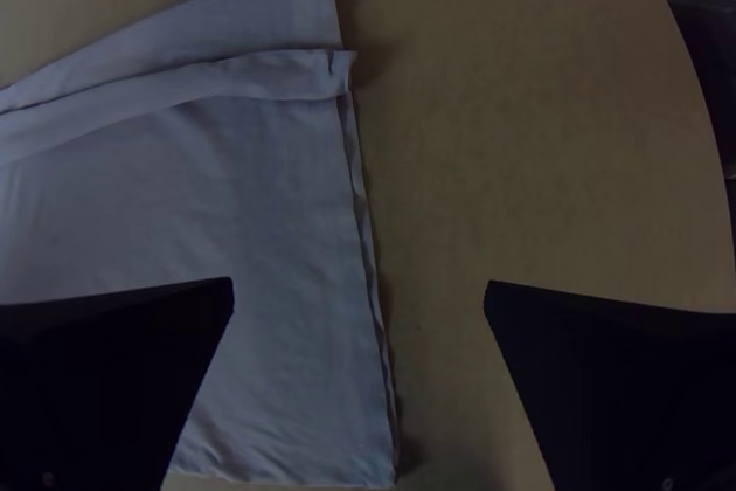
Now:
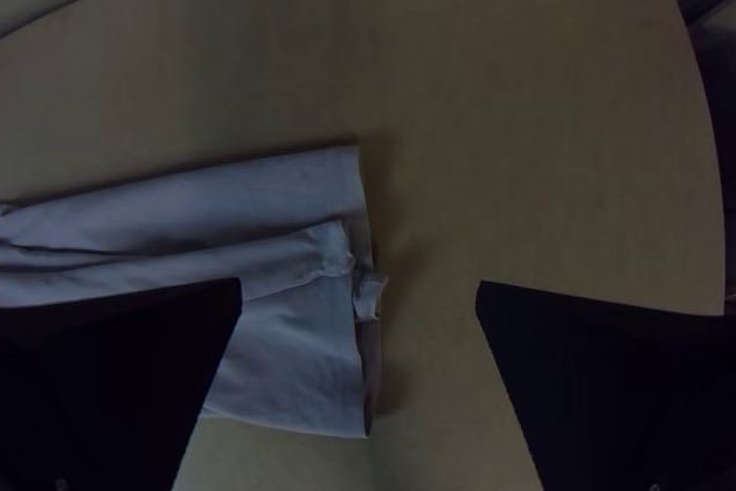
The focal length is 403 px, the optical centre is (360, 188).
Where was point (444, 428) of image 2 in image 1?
[432, 215]
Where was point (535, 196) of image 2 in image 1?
out of view
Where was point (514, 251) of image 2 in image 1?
[474, 35]
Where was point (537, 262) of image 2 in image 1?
[498, 44]
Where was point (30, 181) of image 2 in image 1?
[46, 54]
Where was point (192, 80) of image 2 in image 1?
out of view
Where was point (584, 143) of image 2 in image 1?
out of view
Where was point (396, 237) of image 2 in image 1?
[364, 27]
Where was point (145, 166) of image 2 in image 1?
[153, 12]
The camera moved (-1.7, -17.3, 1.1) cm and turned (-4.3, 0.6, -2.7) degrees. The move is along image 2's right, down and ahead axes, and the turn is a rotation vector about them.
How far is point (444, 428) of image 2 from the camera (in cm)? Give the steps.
Match in image 1: (432, 215)
Lens distortion: too large to triangulate
Depth by eye ≈ 24.8 cm
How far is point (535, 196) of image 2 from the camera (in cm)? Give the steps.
Match in image 1: out of view, so can't triangulate
Depth by eye ≈ 25.9 cm
